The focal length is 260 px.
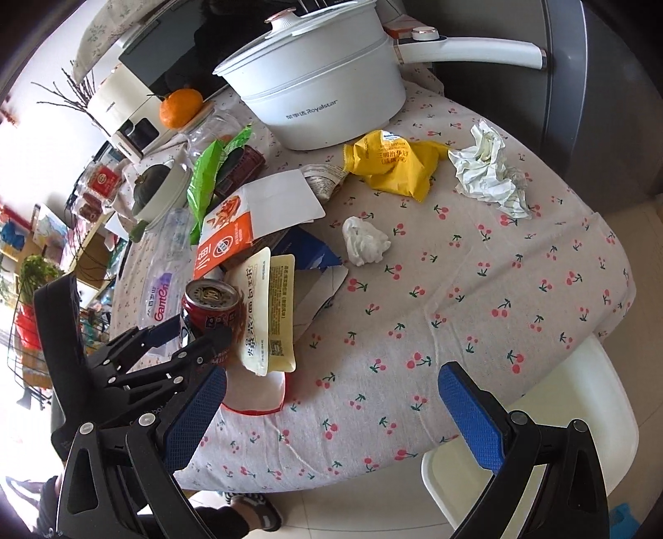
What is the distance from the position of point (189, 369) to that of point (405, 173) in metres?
0.25

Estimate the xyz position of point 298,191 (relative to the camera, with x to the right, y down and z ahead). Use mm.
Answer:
(-36, -104, 248)

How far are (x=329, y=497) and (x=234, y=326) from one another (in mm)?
473

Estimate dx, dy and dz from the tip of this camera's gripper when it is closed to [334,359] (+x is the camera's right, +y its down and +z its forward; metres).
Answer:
(0.000, 0.020, 0.078)

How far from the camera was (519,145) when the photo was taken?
7.72 inches

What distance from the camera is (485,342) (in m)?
0.16

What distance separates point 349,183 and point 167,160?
498mm

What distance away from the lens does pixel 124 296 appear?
414mm

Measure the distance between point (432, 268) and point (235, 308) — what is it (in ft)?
0.53

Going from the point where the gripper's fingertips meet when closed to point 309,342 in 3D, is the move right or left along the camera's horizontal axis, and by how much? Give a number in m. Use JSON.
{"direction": "left", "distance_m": 0.022}

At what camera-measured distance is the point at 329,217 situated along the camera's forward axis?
26.5cm

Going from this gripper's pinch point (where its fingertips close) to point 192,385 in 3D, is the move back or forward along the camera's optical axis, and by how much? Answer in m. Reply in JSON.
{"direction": "back", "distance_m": 0.045}

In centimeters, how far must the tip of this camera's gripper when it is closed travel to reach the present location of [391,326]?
8.1

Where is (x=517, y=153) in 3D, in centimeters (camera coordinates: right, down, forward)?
(20.2, -15.2, 19.5)

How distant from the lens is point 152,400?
11.0cm

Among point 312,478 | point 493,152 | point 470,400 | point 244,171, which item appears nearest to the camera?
point 470,400

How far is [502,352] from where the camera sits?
0.498 ft

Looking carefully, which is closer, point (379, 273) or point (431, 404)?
point (431, 404)

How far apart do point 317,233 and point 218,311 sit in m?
0.13

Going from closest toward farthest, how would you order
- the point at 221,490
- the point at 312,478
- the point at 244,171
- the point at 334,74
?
the point at 312,478 < the point at 334,74 < the point at 221,490 < the point at 244,171

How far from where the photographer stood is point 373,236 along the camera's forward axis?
205mm

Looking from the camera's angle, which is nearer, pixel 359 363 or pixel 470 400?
pixel 470 400

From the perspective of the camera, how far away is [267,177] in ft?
0.86

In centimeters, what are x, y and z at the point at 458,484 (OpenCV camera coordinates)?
(12.7, 19.5, 18.0)

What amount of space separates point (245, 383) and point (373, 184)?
0.23 m

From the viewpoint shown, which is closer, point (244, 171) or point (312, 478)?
point (312, 478)

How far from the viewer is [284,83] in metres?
0.20
